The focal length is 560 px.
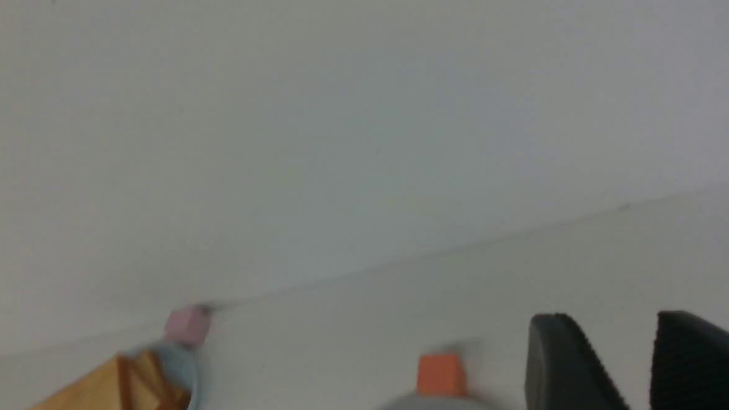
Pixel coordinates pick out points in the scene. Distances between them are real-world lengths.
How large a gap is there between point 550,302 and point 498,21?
27.4 centimetres

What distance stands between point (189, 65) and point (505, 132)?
29.3cm

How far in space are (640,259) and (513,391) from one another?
0.189 m

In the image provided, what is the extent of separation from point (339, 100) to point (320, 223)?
156 millimetres

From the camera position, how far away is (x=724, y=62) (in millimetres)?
486

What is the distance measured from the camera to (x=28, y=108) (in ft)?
1.700

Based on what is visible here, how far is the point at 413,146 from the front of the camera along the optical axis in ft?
1.797

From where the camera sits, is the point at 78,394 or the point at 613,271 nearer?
the point at 613,271

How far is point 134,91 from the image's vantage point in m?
0.507

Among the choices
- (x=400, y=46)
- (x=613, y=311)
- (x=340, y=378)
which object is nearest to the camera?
(x=400, y=46)

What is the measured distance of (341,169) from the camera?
22.29 inches

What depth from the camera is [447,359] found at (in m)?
0.508

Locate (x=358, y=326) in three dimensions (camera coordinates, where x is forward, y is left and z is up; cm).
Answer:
(62.3, 0.7, -13.7)

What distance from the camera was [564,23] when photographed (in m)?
0.467

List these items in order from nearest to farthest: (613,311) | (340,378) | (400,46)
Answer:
(400,46), (613,311), (340,378)

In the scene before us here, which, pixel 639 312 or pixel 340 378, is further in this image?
pixel 340 378

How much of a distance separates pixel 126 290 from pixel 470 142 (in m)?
0.444

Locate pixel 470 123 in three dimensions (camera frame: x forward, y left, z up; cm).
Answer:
(53.0, -10.1, 7.8)

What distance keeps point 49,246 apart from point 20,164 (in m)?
0.114

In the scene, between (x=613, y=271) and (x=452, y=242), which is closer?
(x=613, y=271)

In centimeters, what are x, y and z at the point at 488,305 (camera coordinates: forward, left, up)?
(57.8, -13.0, -10.5)

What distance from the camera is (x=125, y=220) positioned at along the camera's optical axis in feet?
2.001

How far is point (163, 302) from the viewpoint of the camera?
703 mm
